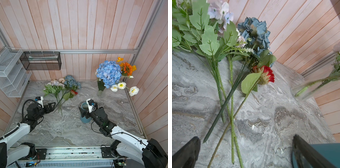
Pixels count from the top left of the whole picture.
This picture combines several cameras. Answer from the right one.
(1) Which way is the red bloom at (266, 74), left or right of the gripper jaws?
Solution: Right.
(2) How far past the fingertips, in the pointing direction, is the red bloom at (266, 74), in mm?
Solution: About 243 mm.
